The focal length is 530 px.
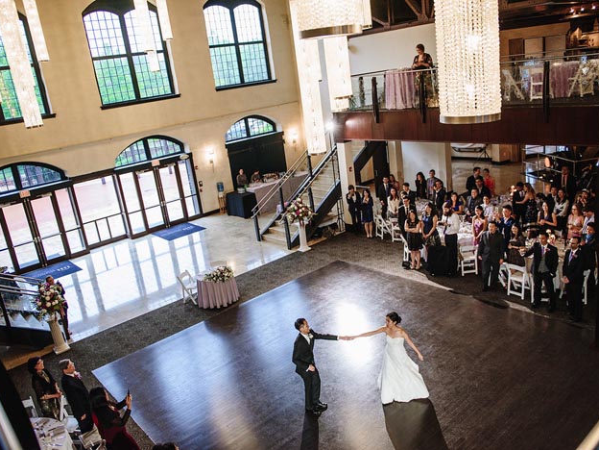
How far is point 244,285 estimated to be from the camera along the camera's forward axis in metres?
13.4

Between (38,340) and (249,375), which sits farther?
(38,340)

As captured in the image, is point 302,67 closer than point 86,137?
Yes

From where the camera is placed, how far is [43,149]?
1672cm

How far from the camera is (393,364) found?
7.83m

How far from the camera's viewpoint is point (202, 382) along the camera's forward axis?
9292mm

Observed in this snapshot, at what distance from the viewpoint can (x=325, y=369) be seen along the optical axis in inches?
359

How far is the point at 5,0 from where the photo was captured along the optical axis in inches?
263

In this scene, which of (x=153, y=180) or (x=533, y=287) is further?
(x=153, y=180)

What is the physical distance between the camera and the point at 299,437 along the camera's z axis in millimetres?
7543

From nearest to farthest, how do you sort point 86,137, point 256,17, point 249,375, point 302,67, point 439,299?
1. point 302,67
2. point 249,375
3. point 439,299
4. point 86,137
5. point 256,17

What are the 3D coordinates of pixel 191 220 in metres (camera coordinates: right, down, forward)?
(-4.20, -0.17, 20.53)

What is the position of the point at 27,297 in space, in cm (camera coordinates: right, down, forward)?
(-592, 158, 1146)

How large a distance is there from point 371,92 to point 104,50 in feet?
31.6

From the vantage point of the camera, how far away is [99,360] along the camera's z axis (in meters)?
10.6

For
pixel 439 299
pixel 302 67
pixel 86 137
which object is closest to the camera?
pixel 302 67

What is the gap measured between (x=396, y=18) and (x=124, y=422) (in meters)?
15.3

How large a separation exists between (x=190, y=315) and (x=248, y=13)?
46.4 ft

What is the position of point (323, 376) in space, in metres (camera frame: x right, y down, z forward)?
(0.41, 2.56, 8.93)

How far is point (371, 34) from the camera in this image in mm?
18863

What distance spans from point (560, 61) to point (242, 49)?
13.9 m

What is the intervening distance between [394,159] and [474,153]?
7648 mm

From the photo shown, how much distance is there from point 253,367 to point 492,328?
14.5 ft
